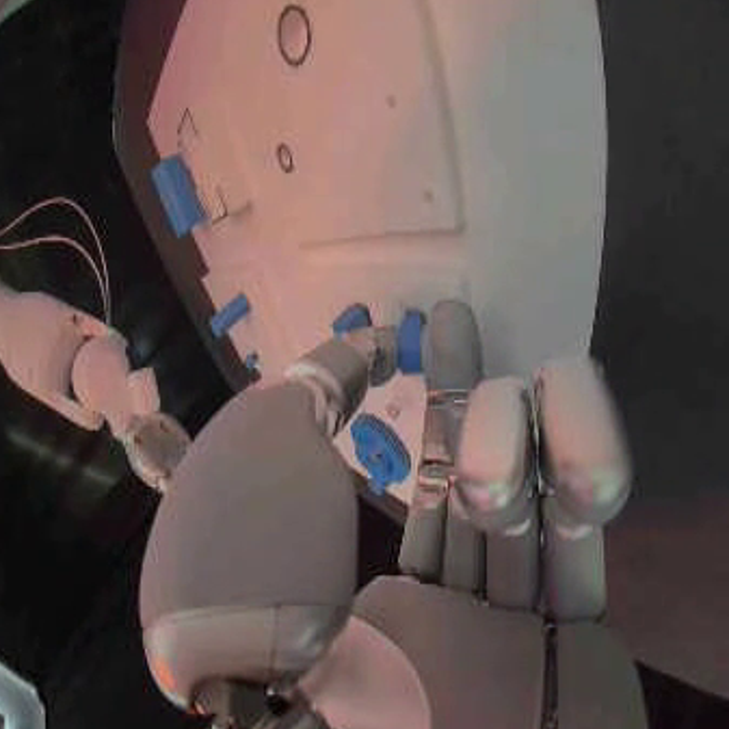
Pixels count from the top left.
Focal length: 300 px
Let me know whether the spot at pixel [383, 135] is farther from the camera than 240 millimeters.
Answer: no
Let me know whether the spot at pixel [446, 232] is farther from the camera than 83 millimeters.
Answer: yes
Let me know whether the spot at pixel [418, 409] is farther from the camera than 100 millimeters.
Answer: yes
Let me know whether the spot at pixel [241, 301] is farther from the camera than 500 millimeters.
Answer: no
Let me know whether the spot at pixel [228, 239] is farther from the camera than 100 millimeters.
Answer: yes
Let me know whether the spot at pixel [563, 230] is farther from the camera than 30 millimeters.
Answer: yes
